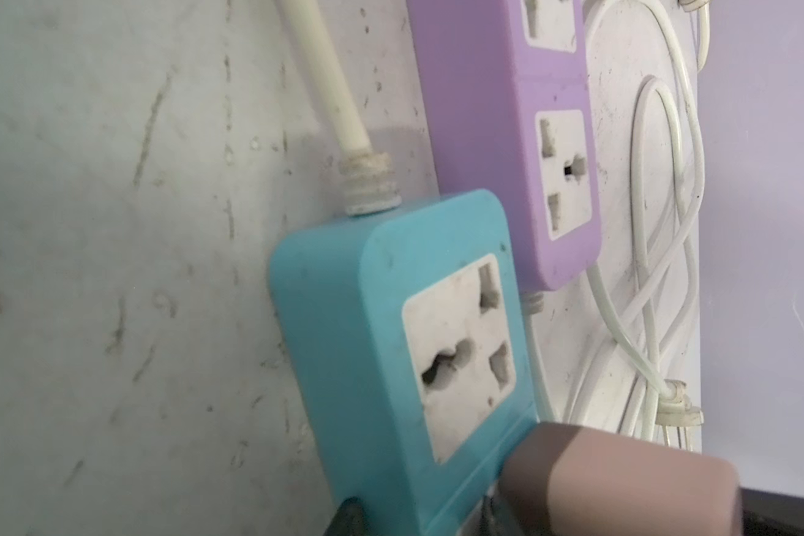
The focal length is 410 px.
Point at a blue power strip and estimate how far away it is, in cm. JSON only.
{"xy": [347, 272], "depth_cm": 7.3}
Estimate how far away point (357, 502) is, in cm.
9.1
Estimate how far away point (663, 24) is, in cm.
30.8
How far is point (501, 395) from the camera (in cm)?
10.2
